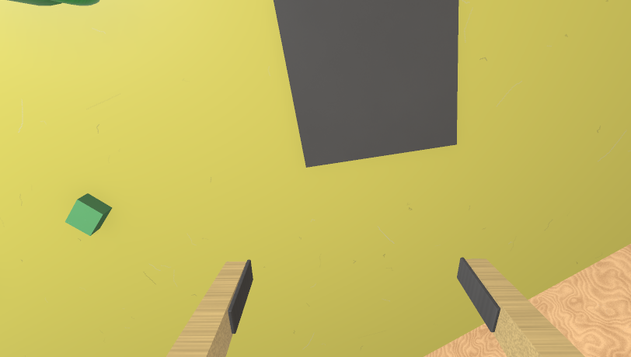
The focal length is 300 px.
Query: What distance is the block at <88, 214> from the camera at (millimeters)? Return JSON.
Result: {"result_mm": 220}
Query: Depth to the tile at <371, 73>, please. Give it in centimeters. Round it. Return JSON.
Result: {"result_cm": 19}
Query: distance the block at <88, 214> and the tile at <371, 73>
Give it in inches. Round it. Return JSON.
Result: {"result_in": 9}
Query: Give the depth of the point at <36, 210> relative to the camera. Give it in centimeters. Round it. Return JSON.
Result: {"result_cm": 23}
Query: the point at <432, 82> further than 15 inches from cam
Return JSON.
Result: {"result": false}
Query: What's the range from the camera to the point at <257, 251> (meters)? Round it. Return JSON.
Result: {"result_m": 0.24}
